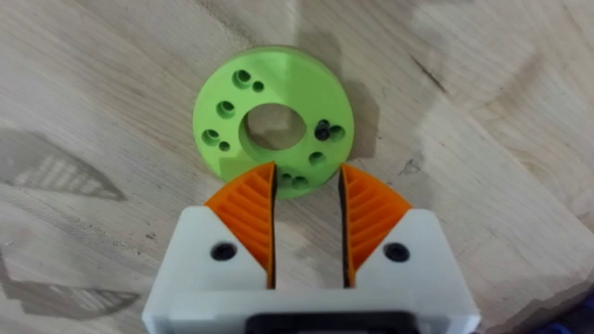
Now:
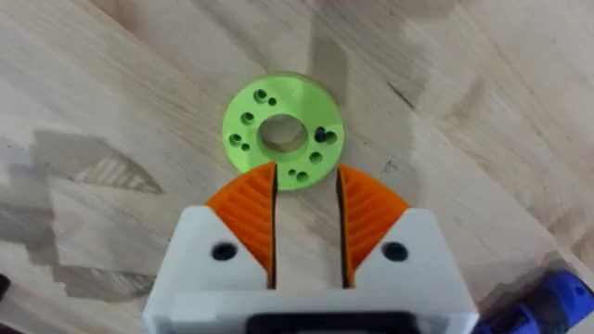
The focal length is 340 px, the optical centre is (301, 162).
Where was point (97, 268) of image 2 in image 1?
[57, 284]
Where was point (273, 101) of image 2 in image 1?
[259, 86]
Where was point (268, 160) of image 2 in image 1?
[255, 161]
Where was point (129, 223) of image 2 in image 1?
[88, 234]
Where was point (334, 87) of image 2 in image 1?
[341, 65]
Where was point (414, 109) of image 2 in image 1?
[446, 93]
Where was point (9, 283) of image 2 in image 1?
out of view
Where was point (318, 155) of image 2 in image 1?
[320, 155]
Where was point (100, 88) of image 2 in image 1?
[30, 67]
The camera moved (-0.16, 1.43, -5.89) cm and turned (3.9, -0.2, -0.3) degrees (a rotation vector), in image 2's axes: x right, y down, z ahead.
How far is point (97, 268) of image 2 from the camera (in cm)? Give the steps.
In image 1: (57, 284)
Lens distortion: small
With the camera's turn undone = (57, 284) rotated by (-3.9, 0.2, 0.3) degrees = (51, 309)
Shift in x = 51 − 97 = -46 px
Pixels from centre = 51 − 301 = -250 px
Depth = (focal length × move right − pixels from centre × move ahead) ÷ shift = (340 × (-0.16) − (-250) × (-5.89)) ÷ (-46) = (-54.4 − 1472.5) ÷ (-46) = -1526.9 ÷ (-46) = 33.2 cm
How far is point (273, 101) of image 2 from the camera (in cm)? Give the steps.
In image 1: (259, 86)
Lens distortion: small
With the camera's turn undone = (259, 86) rotated by (-3.9, 0.2, 0.3) degrees = (261, 110)
Shift in x = 261 − 273 = -12 px
Pixels from centre = 261 − 301 = -40 px
Depth = (focal length × move right − pixels from centre × move ahead) ÷ shift = (340 × (-0.16) − (-40) × (-5.89)) ÷ (-12) = (-54.4 − 235.6) ÷ (-12) = -290 ÷ (-12) = 24.2 cm
